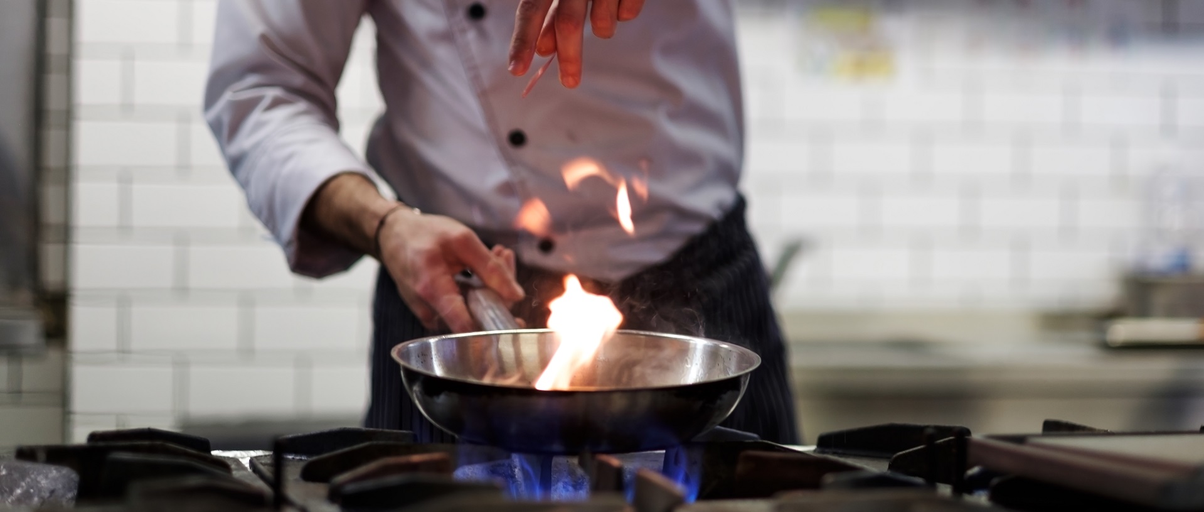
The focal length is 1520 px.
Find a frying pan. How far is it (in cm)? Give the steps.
Position in the image: (595, 400)
Opposite edges: (403, 379), (743, 393)
Apparent size = sqrt((743 - 403)^2 + (393 - 379)^2) = 340 px
Physical size: about 26.0 cm
Distance = focal length * physical size / apparent size = 1520 * 26.0 / 340 = 116.2 cm
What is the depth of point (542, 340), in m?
1.340
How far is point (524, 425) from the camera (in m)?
1.130
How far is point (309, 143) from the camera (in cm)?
156.0
